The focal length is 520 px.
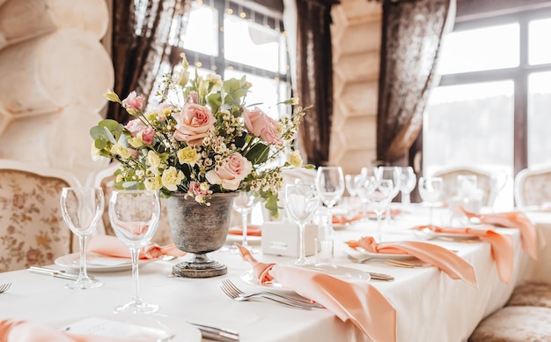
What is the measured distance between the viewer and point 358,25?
5656mm

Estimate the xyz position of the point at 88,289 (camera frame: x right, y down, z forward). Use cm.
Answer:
(-40, 25, 110)

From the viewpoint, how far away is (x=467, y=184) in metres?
2.37

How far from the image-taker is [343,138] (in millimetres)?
5668

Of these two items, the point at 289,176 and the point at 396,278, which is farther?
the point at 289,176

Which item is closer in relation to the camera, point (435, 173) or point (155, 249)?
point (155, 249)

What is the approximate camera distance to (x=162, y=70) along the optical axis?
354cm

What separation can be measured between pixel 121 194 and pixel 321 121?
4.53 metres

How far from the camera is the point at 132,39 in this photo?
11.0ft

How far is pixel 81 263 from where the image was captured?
3.84 feet

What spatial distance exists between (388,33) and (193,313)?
490 centimetres

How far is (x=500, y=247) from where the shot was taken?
165cm

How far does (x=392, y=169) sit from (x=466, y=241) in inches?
20.7

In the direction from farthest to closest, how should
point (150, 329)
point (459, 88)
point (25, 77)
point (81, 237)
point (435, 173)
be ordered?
point (459, 88) → point (435, 173) → point (25, 77) → point (81, 237) → point (150, 329)

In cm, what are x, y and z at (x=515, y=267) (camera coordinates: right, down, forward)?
(93, 38, 203)

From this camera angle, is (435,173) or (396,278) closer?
(396,278)

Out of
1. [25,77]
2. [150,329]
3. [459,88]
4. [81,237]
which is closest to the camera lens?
[150,329]

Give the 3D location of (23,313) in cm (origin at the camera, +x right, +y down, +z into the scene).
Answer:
(-45, 25, 93)

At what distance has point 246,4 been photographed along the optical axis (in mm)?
4660

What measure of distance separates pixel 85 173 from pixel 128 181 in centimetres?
191

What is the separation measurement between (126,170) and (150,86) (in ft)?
7.35

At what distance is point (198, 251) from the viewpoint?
123 centimetres

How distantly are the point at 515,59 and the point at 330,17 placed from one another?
189 centimetres
